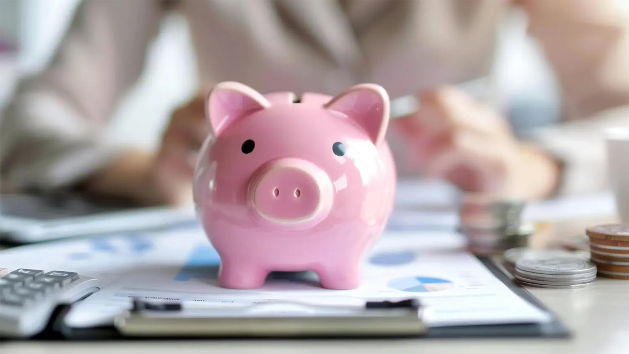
distance from camera to the calculator key at [60, 277], in centimetres? No need to be exact. Say it as you would aloud. thirty-four centimetres
Looking at the pink piggy bank at [295, 181], how wide is it, in centimetres? No need to be exact. Say it as you would aloud. ten centimetres
Longest side of the metal clip on clipboard at [275, 321] — how long, in centimetres? No need to be exact. Say it as you would aloud. twelve centimetres
What's the camera's distance to the clipboard at [304, 327], in centimetres? No need to be exact. Say it as you would aloud. thirty centimetres
